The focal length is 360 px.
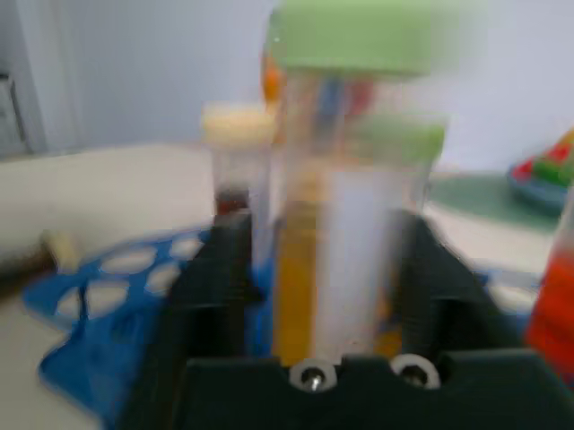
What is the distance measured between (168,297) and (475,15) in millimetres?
592

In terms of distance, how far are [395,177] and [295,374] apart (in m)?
0.059

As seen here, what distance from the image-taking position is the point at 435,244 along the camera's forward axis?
0.317 feet

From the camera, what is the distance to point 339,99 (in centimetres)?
8.6

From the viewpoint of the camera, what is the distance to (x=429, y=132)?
107 mm

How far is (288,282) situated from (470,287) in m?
0.049

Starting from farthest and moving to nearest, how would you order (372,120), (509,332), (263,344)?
(263,344) > (372,120) > (509,332)

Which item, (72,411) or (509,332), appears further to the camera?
(72,411)

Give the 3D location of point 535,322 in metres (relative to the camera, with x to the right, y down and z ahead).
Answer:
(0.095, 0.040, 0.132)

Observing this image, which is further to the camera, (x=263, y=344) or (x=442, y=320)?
(x=263, y=344)

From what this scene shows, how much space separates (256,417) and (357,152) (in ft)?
0.212

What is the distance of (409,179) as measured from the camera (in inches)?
3.96

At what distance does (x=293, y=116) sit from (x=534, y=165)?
0.378 m

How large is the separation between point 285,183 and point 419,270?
0.042 meters

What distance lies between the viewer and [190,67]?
874 millimetres

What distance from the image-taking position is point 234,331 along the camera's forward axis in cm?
7.7

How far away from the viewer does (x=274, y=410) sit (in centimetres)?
5.1

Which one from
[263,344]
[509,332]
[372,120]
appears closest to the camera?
[509,332]

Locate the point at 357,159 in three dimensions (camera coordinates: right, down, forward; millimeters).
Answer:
(19, -14, 91)

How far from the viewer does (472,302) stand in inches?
2.94

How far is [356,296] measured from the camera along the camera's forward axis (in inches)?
4.01

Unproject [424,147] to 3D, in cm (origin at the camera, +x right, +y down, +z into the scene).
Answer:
(4.2, -2.0, 10.6)

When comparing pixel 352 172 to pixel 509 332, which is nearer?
pixel 509 332
